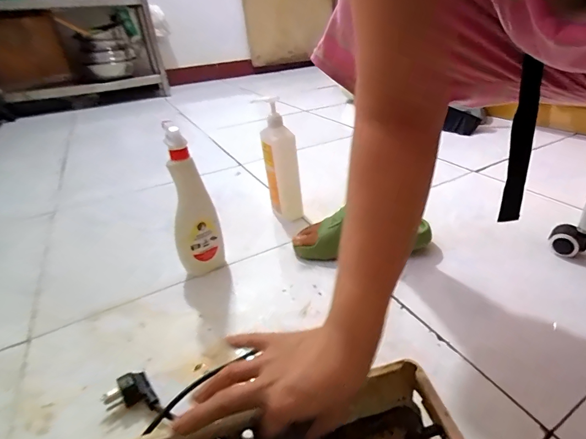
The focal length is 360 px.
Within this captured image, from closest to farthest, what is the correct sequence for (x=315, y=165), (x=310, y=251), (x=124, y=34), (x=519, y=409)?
(x=519, y=409), (x=310, y=251), (x=315, y=165), (x=124, y=34)

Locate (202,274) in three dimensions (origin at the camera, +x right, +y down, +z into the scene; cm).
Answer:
(-15.7, 9.5, 67.3)

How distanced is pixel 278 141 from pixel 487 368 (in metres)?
0.51

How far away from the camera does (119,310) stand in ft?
2.00

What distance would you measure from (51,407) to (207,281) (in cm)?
27.7

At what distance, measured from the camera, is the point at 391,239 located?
31.1cm

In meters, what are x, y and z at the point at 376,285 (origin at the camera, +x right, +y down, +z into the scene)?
(0.074, 0.057, 0.307)

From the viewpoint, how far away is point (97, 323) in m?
0.59

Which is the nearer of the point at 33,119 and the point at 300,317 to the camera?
the point at 300,317

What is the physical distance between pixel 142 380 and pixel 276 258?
0.944ft

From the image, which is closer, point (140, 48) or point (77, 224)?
point (77, 224)

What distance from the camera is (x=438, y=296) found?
52.1cm

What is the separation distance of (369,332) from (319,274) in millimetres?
320

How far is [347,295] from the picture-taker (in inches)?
12.40

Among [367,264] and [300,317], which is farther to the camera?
[300,317]

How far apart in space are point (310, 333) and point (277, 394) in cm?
5.4

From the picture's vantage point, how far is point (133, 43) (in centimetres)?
225.7

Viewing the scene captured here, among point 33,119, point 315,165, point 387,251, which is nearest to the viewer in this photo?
point 387,251

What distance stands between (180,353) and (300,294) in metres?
0.19

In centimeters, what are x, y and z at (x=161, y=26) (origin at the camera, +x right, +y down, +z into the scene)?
(-80.9, -121.2, 225.1)

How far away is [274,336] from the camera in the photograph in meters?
0.35

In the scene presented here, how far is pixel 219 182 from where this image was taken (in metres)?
1.00

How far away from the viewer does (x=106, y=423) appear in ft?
1.48
